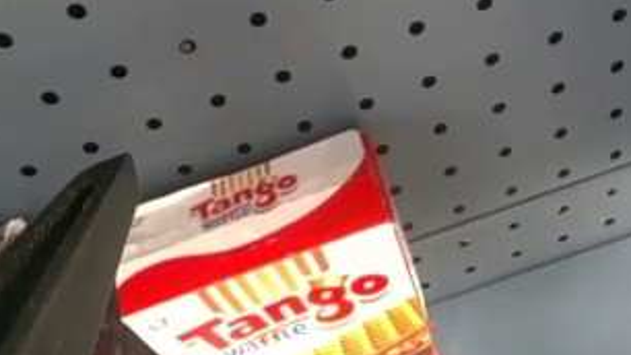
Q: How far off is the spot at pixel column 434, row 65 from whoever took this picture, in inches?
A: Roughly 9.9 inches from the viewpoint.
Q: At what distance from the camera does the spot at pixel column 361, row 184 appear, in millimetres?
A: 231 millimetres, roughly.
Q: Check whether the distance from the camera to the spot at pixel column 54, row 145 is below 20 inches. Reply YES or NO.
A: YES.
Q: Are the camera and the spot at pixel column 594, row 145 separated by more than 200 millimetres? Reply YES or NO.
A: YES.
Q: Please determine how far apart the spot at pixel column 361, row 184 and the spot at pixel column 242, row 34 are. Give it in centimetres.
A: It comes to 6.4 centimetres.
